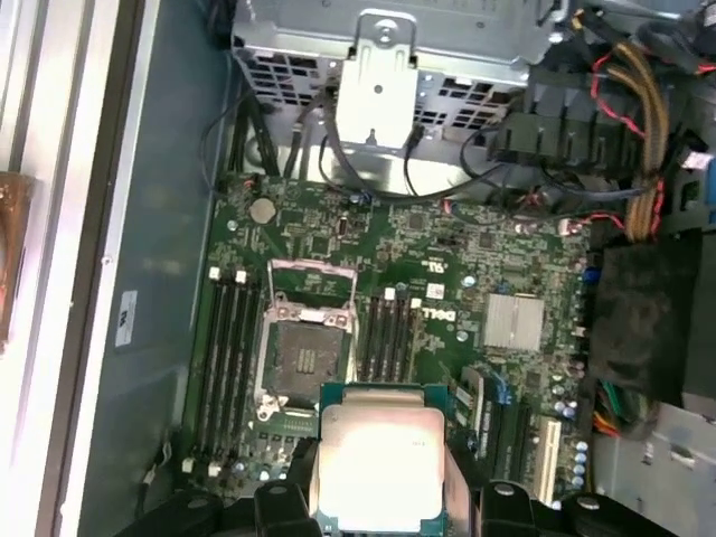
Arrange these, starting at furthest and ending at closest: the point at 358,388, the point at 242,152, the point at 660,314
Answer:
1. the point at 242,152
2. the point at 660,314
3. the point at 358,388

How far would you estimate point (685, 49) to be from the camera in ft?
0.891

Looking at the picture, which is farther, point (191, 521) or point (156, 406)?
point (156, 406)

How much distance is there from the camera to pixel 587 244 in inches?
14.21

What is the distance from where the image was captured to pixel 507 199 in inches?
14.25

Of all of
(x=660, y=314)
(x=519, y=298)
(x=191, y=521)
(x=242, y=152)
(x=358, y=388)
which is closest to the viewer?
(x=191, y=521)

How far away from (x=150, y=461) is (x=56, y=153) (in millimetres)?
273

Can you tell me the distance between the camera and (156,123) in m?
0.230

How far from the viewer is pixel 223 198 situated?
35.8 cm

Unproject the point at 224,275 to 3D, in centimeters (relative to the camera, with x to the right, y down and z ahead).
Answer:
(-10.1, 0.1, 34.0)

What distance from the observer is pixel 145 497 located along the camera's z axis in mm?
299

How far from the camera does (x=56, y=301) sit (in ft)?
1.228

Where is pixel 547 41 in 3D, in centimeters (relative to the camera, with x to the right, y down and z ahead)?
(10.0, -12.2, 23.0)

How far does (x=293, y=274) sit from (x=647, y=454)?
0.928 ft

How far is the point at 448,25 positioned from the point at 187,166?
19.3 cm

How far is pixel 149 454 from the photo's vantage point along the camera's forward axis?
0.307 m

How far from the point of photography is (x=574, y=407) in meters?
0.351

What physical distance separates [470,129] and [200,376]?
298 millimetres

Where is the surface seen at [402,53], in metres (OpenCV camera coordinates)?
(0.029, -0.141, 0.281)

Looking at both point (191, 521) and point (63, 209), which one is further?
point (63, 209)

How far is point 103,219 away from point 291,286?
0.555 feet

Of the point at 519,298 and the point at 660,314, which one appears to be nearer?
the point at 660,314

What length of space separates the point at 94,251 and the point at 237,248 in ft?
0.511
